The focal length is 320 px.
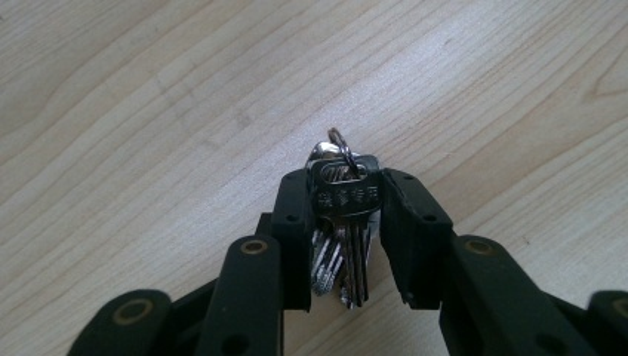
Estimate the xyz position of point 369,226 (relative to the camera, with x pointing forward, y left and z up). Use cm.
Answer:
(9.7, -1.7, -1.4)

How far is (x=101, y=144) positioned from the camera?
12.9cm

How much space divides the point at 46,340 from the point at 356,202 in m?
0.133

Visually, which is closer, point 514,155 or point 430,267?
point 430,267

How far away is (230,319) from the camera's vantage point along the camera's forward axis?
5.3 centimetres

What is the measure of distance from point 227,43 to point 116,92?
4.9 cm

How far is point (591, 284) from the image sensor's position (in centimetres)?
11.6

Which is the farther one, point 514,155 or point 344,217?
point 514,155

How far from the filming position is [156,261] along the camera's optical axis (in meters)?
0.124

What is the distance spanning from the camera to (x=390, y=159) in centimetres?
12.3

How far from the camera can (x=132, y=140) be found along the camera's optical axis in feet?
0.420

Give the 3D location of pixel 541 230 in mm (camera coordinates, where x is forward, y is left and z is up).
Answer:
(118, -84, -19)

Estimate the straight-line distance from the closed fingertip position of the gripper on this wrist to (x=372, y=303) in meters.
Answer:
0.041

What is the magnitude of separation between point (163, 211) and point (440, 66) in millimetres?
122

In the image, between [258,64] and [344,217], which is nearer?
[344,217]

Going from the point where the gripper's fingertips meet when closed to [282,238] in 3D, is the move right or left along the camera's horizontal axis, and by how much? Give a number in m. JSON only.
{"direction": "left", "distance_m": 0.017}

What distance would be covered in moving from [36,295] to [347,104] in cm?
14.4

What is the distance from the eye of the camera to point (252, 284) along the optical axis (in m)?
0.061

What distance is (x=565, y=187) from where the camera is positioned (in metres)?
0.119

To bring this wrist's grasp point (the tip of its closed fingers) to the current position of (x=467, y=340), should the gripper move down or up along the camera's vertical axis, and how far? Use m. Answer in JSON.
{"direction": "down", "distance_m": 0.026}

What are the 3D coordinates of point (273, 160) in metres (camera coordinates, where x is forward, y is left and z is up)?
(0.125, 0.016, 0.007)

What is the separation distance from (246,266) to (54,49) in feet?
0.446

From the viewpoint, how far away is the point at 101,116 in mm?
129

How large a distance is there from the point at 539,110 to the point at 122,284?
174mm

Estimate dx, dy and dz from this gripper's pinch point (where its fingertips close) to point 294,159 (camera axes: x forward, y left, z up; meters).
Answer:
(0.011, 0.017, 0.015)
